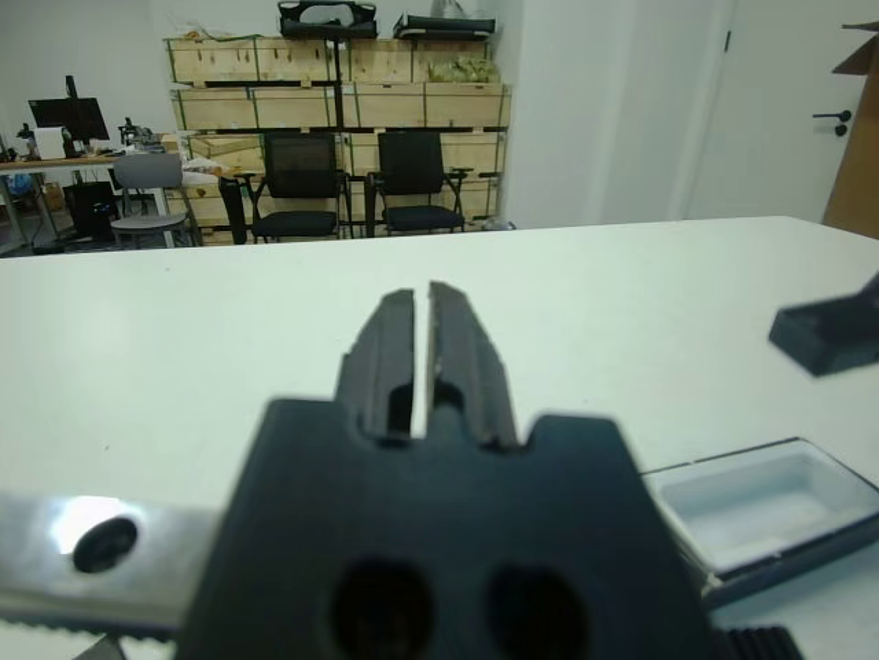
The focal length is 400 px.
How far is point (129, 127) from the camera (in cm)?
265.9
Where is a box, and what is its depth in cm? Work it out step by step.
Position in the image: (762, 502)
Opposite edges: (747, 451), (797, 573)
Size in the image = sqrt((797 - 747)**2 + (573 - 451)**2) = 132 px
True size ~ 5.5 cm
Distance from the camera = focal length * true size / size in the image = 400 * 5.5 / 132 = 16.7 cm
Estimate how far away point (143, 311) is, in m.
0.388
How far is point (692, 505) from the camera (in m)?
0.175
